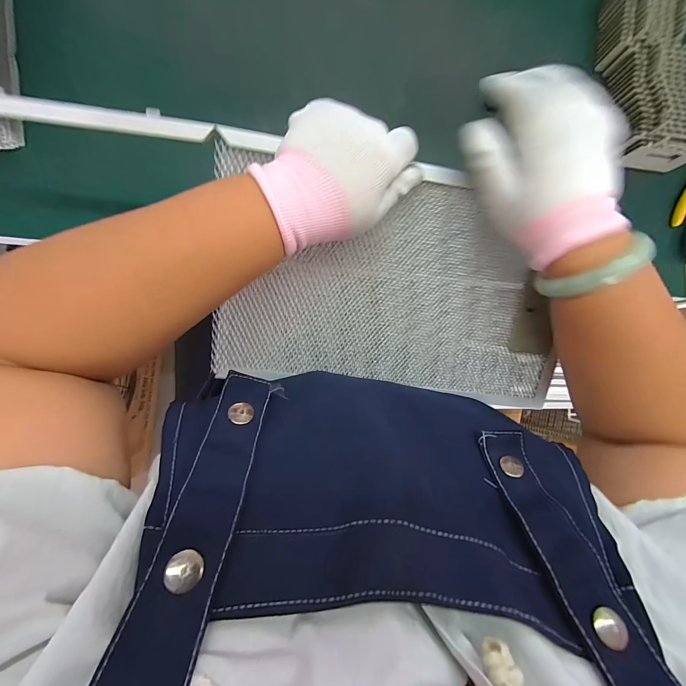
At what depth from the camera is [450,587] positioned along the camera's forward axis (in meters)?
0.15

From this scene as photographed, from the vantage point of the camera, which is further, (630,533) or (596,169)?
(596,169)

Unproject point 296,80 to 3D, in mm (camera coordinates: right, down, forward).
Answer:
(-72, -405, 493)

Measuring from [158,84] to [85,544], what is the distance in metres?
0.52

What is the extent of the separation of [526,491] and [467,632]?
8.7cm

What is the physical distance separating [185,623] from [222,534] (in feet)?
0.10

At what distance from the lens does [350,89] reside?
0.51 m

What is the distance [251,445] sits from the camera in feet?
0.58

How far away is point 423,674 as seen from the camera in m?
0.12

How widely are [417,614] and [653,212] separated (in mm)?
592

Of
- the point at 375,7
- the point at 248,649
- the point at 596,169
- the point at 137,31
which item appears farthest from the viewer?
the point at 375,7

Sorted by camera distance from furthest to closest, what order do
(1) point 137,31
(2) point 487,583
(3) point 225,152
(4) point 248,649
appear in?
(1) point 137,31 > (3) point 225,152 > (2) point 487,583 > (4) point 248,649

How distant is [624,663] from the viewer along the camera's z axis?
0.444 ft

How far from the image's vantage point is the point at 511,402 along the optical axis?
33.7 cm

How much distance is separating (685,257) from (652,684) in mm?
515

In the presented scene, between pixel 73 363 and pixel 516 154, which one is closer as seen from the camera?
pixel 73 363

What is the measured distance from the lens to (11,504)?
122 mm

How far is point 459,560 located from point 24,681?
0.523ft

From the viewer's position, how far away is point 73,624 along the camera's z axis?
10.5 centimetres

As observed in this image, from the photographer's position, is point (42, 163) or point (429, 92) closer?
point (42, 163)

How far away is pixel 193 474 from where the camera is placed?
0.15m

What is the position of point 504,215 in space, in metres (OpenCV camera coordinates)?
(0.122, -0.096, 0.242)

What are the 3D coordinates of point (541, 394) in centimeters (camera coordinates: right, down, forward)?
(20.8, 5.4, 33.6)
